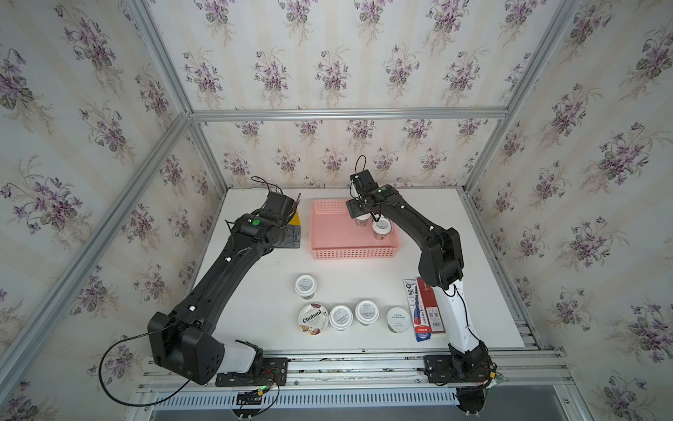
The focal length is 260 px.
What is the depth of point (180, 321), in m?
0.401
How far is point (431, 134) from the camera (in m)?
1.073
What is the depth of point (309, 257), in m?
0.983
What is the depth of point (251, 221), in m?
0.535
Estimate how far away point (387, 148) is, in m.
1.122
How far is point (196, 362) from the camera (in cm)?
39.0
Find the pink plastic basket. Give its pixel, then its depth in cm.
(332, 237), 104.6 cm
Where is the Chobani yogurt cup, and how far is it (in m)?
(313, 318), 0.799 m
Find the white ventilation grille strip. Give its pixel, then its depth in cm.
(397, 399), 70.9 cm
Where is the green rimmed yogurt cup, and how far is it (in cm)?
(398, 319), 78.8 cm
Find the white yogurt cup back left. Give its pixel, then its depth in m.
(305, 286), 0.848 m
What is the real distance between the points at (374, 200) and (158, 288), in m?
0.736
